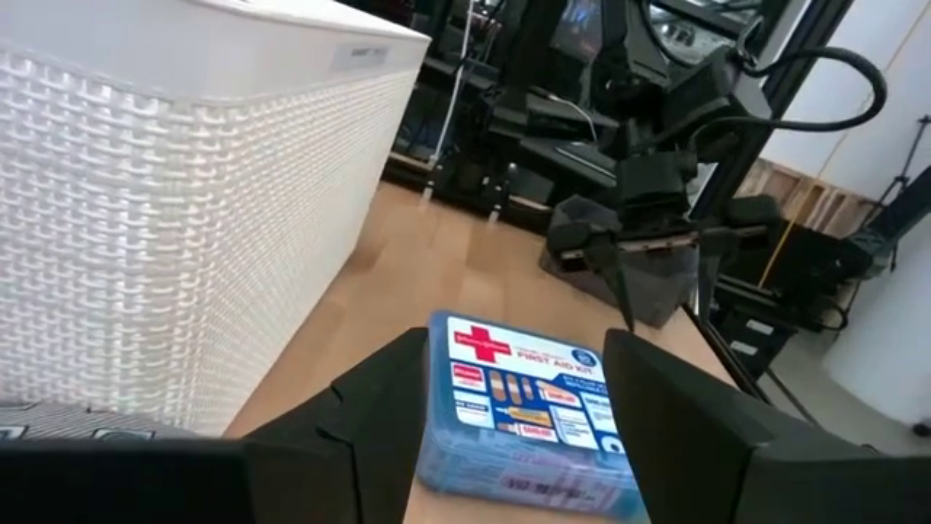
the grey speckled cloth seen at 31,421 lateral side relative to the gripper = left
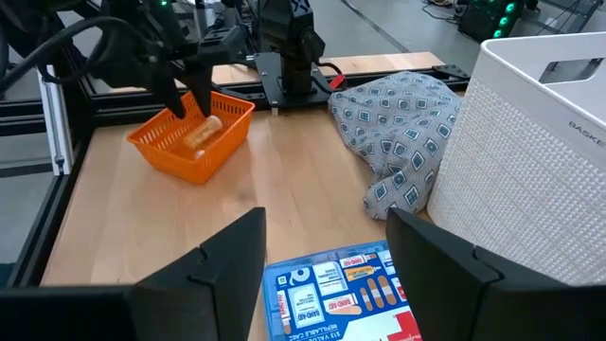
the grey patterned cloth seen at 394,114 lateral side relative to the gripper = right
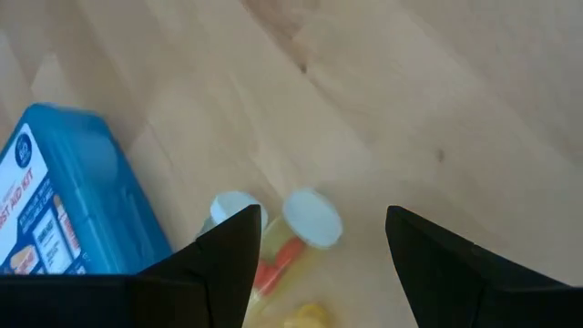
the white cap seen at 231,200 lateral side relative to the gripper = left
